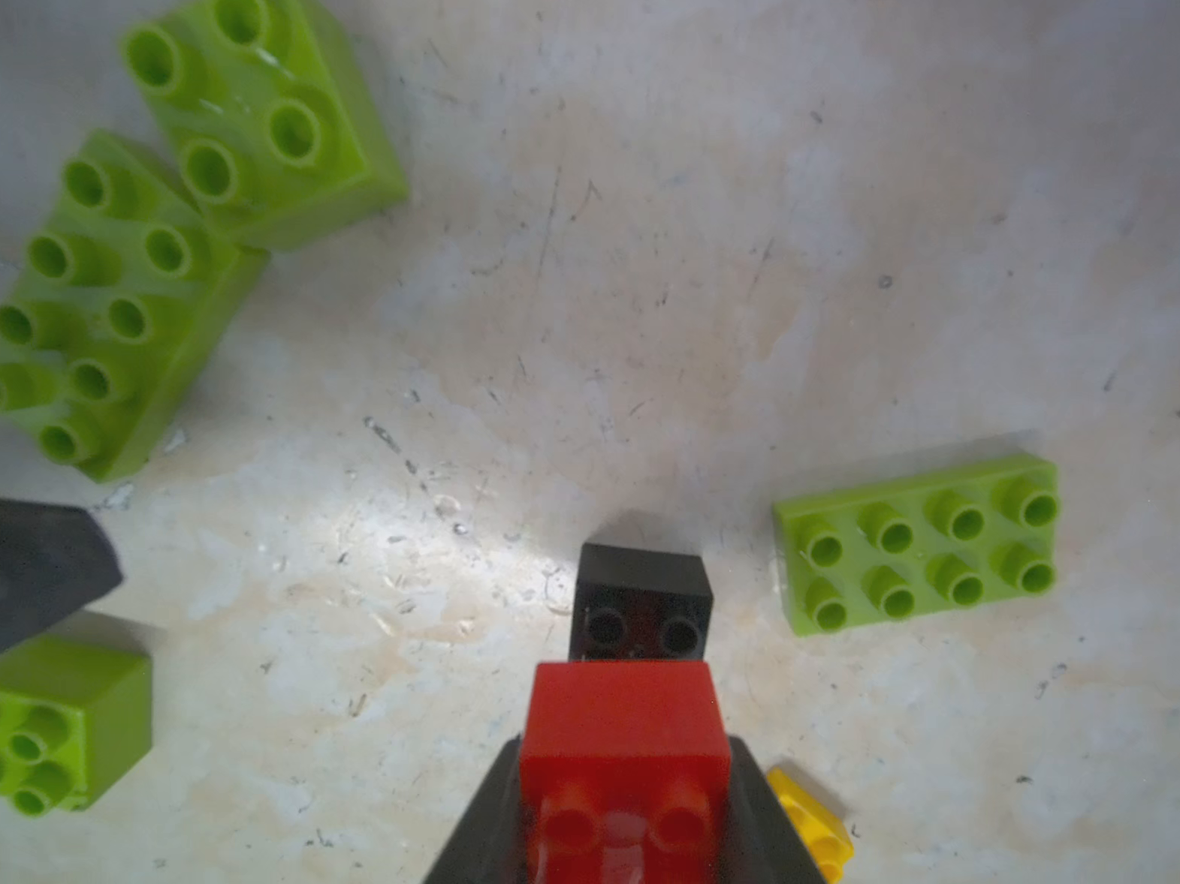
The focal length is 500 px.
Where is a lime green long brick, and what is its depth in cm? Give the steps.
Location: (895, 551)
Endpoints: (786, 569), (1056, 519)
Apparent size = √((1056 − 786)² + (569 − 519)²) = 275 px
True size ≈ 6.2 cm
Depth = focal length × true size / apparent size = 500 × 6.2 / 275 = 11.3 cm
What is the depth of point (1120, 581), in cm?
13.5
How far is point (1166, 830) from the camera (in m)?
0.16
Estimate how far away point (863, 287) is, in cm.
11.5
